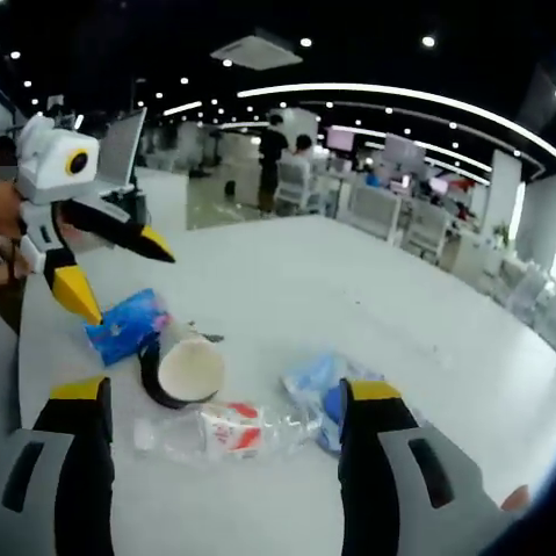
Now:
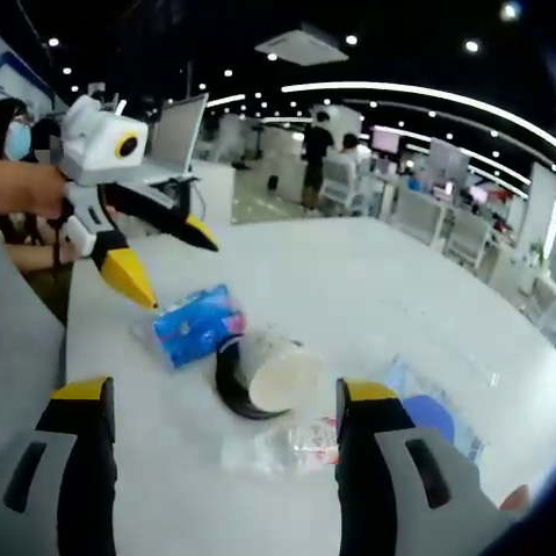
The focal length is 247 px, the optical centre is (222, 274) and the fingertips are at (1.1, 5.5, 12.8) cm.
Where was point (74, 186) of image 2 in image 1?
[29, 205]
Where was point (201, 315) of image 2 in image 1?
[130, 316]
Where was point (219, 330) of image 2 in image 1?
[146, 329]
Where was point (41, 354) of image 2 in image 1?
out of view
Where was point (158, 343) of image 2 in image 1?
[90, 344]
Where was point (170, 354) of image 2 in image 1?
[101, 353]
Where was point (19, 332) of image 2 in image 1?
out of view
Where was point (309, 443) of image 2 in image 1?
[210, 427]
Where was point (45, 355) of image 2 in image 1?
[0, 363]
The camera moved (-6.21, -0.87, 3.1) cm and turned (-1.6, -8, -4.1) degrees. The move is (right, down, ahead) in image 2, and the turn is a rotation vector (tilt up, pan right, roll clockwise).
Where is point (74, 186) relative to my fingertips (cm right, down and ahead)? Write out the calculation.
Same point in image 1: (29, 205)
Lens distortion: too large to triangulate
Depth by eye ≈ 18.0 cm
Right of the camera ≈ -13.0 cm
Down from the camera ≈ -7.8 cm
From the fingertips = (right, down, depth) − fingertips = (-13.0, -7.8, 18.0) − (1.1, 5.5, 12.8) = (-14.1, -13.3, 5.2) cm
Between the fingers? no
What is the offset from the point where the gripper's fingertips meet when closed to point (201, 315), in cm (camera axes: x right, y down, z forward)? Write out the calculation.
Same point in image 1: (130, 316)
Lens distortion: too large to triangulate
Depth by eye ≈ 32.3 cm
Right of the camera = (x − centre x) × depth ÷ focal length = (201 − 222) × 32.3 ÷ 247 = -2.7 cm
Down from the camera = (y − centre y) × depth ÷ focal length = (315 − 274) × 32.3 ÷ 247 = 5.4 cm
From the fingertips = (right, down, depth) − fingertips = (-2.7, 5.4, 32.3) − (1.1, 5.5, 12.8) = (-3.8, -0.1, 19.5) cm
Between the fingers? no
